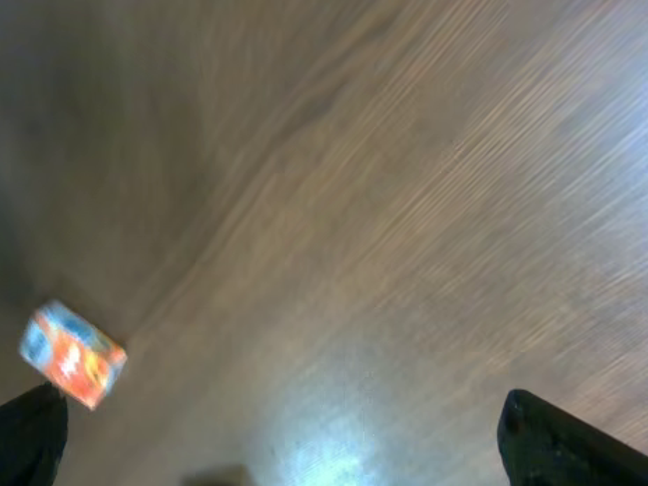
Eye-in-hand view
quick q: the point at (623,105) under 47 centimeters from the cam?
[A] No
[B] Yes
B

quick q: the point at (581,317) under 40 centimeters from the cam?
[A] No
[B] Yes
B

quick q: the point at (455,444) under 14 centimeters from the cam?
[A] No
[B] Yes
A

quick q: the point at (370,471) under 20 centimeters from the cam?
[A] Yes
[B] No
B

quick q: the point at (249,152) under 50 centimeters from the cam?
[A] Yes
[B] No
A

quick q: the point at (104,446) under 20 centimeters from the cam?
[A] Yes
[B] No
B

